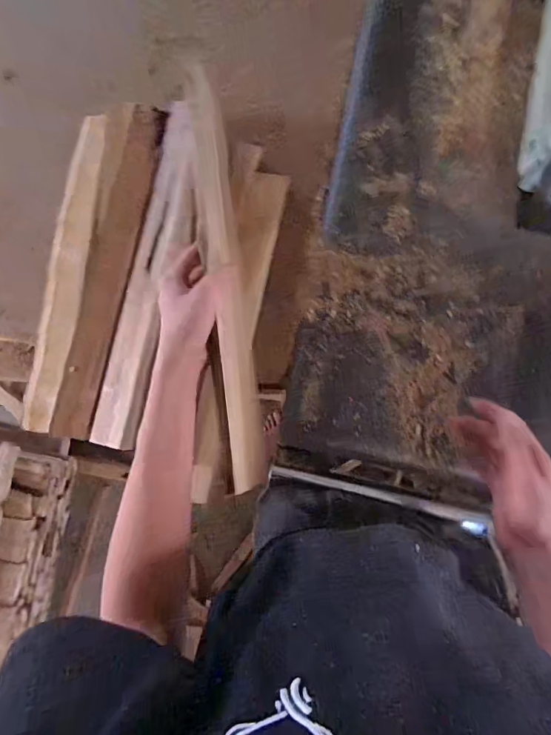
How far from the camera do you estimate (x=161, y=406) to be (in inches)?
15.22

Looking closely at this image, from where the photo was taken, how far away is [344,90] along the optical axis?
63.4cm

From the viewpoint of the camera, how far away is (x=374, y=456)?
57.6cm

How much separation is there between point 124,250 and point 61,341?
0.154m

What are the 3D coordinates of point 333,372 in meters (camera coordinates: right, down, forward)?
(0.082, 0.007, 0.592)

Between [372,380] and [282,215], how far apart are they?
275mm

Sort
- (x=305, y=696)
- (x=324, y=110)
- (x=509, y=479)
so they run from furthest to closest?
(x=324, y=110) > (x=509, y=479) > (x=305, y=696)

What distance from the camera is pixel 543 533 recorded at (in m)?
0.391

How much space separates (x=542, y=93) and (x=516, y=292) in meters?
0.247

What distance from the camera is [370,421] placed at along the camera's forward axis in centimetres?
58.2

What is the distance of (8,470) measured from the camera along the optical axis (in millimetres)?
1074

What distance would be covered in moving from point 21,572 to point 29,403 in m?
0.738

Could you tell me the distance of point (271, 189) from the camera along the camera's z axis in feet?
2.050

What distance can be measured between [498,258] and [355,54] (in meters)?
0.373

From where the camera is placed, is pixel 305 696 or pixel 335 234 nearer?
pixel 305 696

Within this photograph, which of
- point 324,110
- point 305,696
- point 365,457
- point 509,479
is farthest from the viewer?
point 324,110

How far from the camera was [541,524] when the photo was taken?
393 millimetres

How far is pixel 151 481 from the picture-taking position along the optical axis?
0.373m

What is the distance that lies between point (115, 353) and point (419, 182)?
49.0cm

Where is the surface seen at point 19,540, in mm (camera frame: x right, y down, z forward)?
(-640, 432, 1051)

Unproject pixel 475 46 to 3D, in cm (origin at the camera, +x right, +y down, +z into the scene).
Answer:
(29.4, -47.1, 61.7)

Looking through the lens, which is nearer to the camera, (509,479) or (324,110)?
(509,479)

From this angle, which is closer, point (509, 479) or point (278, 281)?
point (509, 479)
